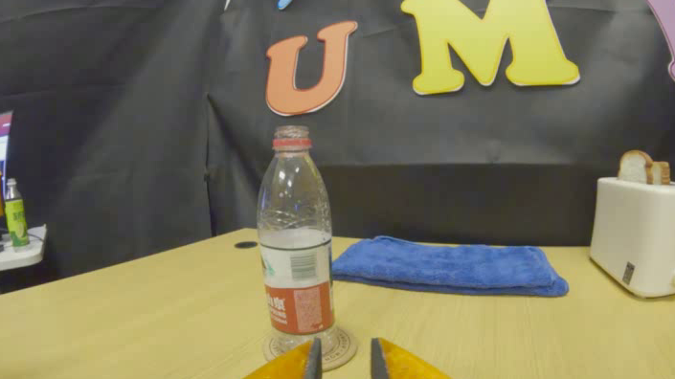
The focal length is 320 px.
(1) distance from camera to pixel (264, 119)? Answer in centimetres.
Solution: ~91.5 cm
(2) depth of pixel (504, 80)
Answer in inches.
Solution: ~20.4 in
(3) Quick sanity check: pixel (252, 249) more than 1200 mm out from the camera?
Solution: no
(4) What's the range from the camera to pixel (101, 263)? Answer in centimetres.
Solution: ~77.7 cm
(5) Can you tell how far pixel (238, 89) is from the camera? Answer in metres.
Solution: ~0.985 m
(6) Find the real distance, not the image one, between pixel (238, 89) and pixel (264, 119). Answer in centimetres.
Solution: ~20.3 cm
